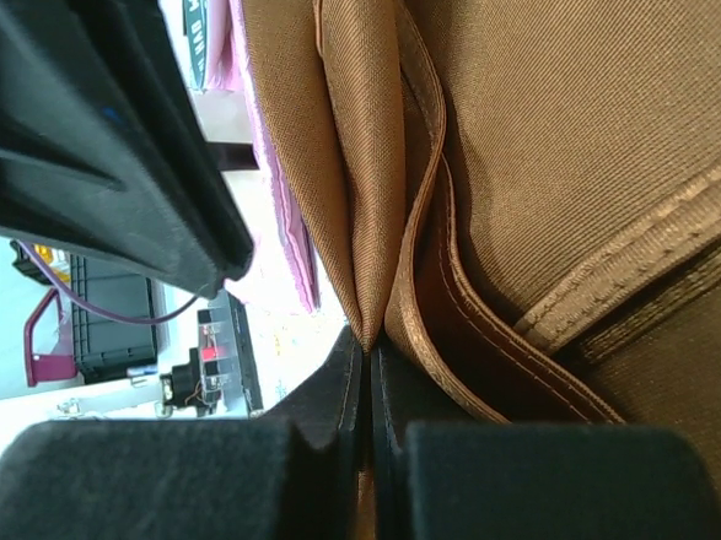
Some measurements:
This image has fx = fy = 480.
Could you estimate how far pixel (436, 343) is from the camera? Measure in cm.
Roughly 10.8cm
How far away does pixel (205, 204) sit from the point where this was shot? Measure in cm.
Roughly 13.8cm
Tell me which of pixel (392, 14) and pixel (376, 404) sits nearer to the lens.
Pixel (376, 404)
